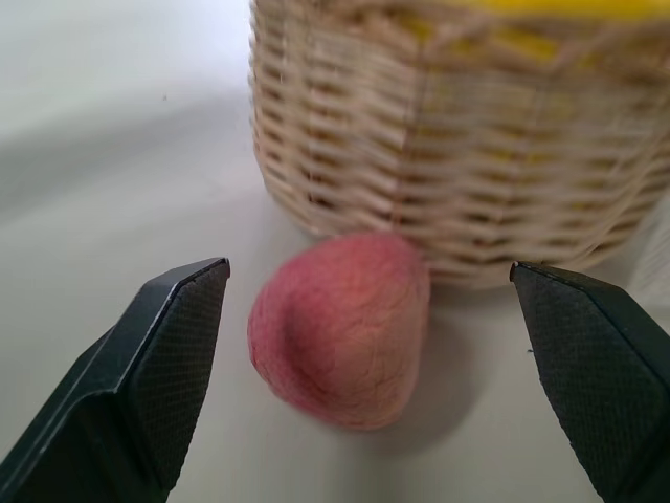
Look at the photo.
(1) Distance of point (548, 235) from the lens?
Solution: approx. 0.149 m
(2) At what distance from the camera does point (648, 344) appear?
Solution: approx. 0.063 m
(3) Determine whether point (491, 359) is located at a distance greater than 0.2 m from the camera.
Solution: nope
